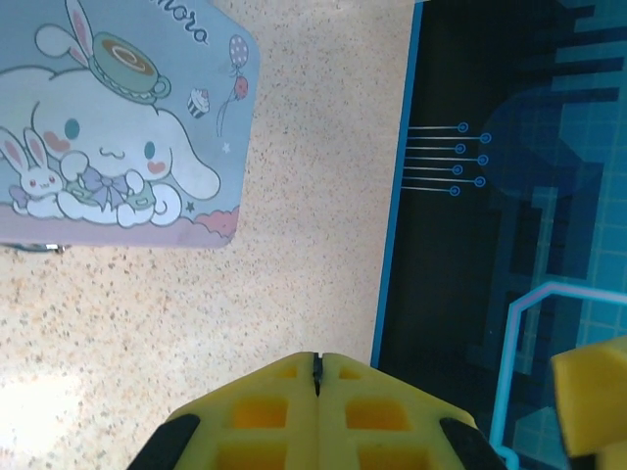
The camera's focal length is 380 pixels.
Looking at point (165, 326) and point (422, 358), the camera sits closer to point (165, 326).
Measured from the camera, point (460, 16) is twenty-six inches away.
In camera coordinates, point (220, 274) has a depth of thirteen inches.
The picture puts point (496, 217) at a depth of twenty-five inches.
Between point (42, 49) and point (97, 339), the one lying at greater depth is point (97, 339).
Going straight from point (97, 339) to point (165, 326) covers two inches.
